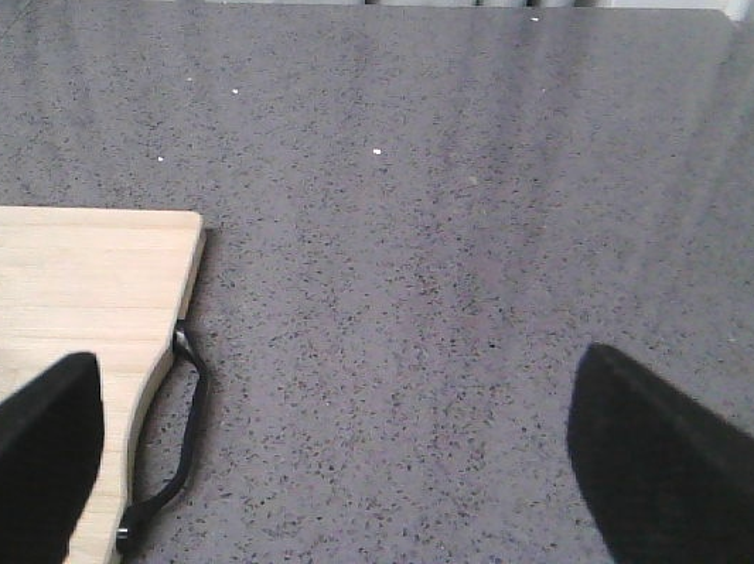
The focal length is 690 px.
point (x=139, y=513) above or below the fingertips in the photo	below
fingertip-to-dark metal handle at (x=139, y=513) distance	210 millimetres
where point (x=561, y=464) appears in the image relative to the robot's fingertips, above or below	below
